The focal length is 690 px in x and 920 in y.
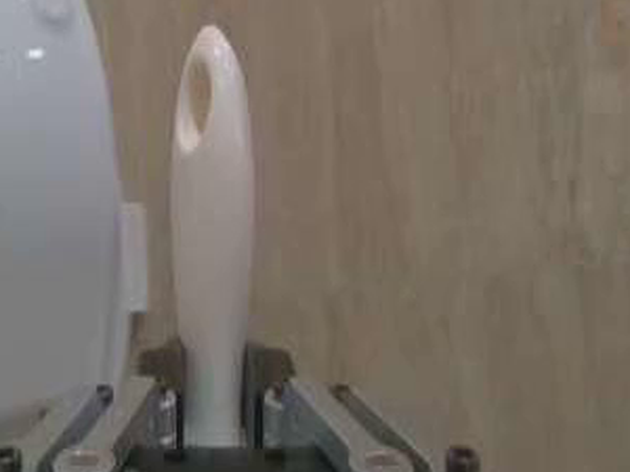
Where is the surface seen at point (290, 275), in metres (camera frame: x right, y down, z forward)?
(-0.027, 0.028, 0.677)

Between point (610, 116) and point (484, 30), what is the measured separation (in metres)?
0.109

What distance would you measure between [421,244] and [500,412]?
0.118 m

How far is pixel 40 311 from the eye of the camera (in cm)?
30.3

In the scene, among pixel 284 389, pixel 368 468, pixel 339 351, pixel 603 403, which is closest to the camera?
pixel 368 468

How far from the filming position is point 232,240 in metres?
0.178

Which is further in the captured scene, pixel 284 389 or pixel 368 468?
pixel 284 389

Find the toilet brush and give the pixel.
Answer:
(213, 208)

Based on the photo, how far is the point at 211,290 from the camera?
0.177 meters

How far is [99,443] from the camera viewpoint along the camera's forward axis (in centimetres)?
13.0

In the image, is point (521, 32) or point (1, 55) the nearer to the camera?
point (1, 55)

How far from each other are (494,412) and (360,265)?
0.143m

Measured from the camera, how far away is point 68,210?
1.016 ft

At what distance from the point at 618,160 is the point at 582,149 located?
2.5cm

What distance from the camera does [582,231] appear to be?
1.844ft

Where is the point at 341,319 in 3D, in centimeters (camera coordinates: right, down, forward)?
(2.0, 5.7, 65.2)

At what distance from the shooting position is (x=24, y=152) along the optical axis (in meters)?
0.290

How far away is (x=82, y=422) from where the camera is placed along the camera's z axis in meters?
0.141
